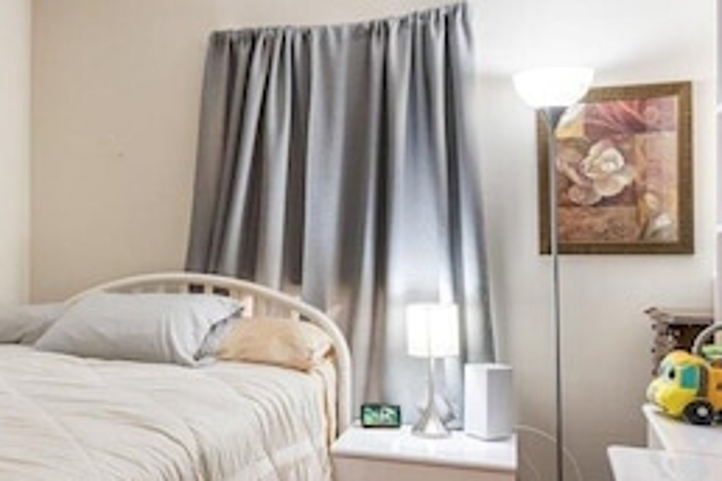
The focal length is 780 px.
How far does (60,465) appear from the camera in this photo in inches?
54.6

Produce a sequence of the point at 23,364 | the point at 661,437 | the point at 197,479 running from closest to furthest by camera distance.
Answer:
the point at 197,479 < the point at 661,437 < the point at 23,364

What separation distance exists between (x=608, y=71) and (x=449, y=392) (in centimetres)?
132

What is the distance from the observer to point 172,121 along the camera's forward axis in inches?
137

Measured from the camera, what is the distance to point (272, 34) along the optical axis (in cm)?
332

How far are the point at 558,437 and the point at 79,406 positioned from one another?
182 cm

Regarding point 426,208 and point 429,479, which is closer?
point 429,479

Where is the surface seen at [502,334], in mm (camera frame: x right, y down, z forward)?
(510, 365, 3136)

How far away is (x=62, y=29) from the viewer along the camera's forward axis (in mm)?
3636

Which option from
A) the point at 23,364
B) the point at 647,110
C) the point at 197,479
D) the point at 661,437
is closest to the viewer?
the point at 197,479

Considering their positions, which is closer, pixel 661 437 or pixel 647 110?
pixel 661 437

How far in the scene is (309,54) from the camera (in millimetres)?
3287

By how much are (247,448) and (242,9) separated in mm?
2102

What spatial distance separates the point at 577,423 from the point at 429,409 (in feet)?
1.89

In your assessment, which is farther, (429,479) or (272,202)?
(272,202)

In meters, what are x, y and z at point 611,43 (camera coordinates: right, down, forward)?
(0.88, -0.72, 3.09)

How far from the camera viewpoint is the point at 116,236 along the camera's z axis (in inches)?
140

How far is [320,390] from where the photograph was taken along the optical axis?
8.98 ft

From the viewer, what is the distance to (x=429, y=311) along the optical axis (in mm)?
2896

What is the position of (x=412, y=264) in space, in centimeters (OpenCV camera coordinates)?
(17, 10, 313)

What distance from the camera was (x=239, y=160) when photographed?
3279mm

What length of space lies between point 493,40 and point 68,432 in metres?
2.26

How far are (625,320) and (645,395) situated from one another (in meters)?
0.28
